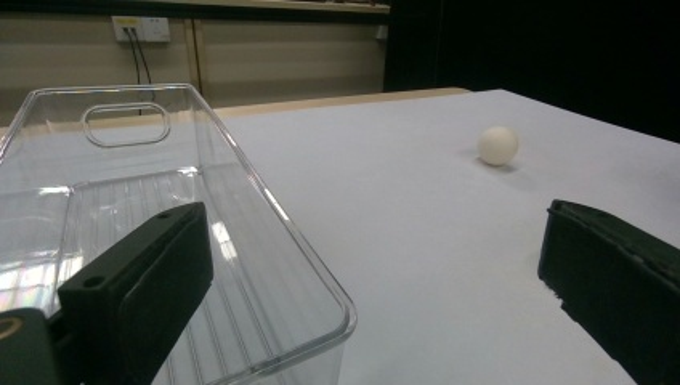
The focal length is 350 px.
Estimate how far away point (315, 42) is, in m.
1.549
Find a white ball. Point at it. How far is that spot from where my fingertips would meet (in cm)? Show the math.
Where the fingertips would meet: pixel (371, 212), depth ≈ 11.2 cm
White ball: pixel (499, 141), depth ≈ 34.1 cm
Forward = object depth - fingertip depth = 34.1 - 11.2 = 22.9 cm
Right of the fingertips ≈ 14.8 cm
Down from the fingertips ≈ -5.6 cm
Distance = √(forward² + right² + down²) = √(22.9² + 14.8² + (-5.6)²) = 27.8 cm
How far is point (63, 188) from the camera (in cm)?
25.3
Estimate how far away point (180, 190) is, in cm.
26.8
